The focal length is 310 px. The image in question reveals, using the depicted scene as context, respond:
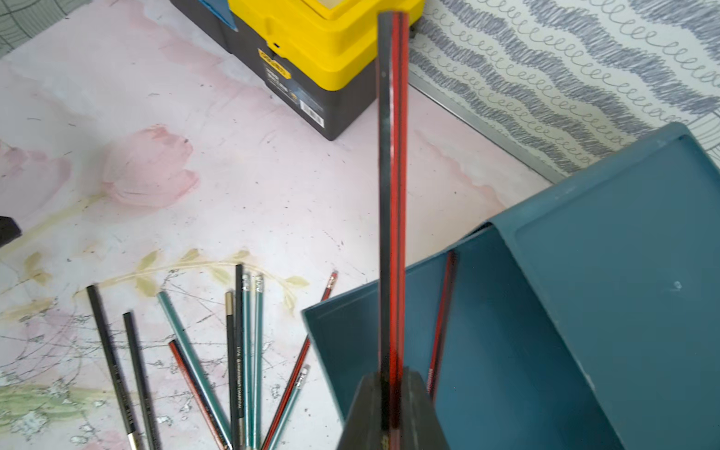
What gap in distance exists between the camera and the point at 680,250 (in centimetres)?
20.0

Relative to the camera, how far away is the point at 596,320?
0.181 metres

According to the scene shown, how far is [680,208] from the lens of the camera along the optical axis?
0.688ft

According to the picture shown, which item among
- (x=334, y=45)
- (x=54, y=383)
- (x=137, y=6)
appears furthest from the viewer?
(x=137, y=6)

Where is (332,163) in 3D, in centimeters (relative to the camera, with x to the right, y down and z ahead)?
(-3.7, -8.2, 44.4)

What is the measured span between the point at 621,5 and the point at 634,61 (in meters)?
0.061

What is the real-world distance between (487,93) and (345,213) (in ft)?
0.932

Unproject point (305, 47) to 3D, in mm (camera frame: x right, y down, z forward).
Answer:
(-52, -161, 301)

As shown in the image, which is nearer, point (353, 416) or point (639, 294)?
point (353, 416)

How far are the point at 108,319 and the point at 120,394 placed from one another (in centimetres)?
7.5

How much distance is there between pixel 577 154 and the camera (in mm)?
447

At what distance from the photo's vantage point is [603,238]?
0.198m

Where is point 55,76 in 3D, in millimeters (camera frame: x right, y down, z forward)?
(-403, -185, 444)

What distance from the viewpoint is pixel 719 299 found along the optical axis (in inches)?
7.54

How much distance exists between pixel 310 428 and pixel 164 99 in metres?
0.439

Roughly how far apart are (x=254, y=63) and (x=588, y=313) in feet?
1.525

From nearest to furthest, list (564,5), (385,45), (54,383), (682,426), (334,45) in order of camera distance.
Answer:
(385,45) < (682,426) < (334,45) < (564,5) < (54,383)

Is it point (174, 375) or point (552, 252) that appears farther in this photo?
point (174, 375)

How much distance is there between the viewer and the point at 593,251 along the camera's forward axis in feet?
0.639

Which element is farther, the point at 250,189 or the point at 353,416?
the point at 250,189

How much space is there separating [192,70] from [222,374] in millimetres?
389

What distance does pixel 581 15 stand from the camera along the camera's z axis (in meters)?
0.314

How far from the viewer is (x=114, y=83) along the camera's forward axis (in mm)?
448
